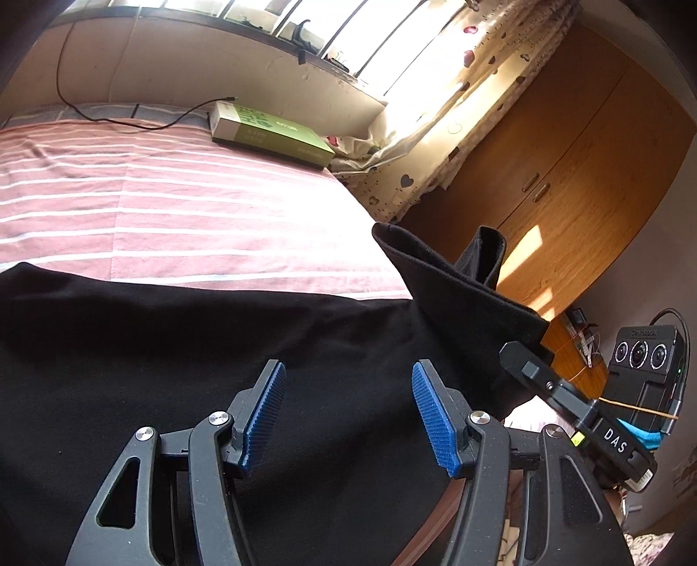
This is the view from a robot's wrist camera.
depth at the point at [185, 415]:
4.7 in
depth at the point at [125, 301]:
4.8 in
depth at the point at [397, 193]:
35.7 in
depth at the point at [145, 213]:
7.6 in
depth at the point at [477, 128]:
29.4 in
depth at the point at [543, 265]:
30.9 in
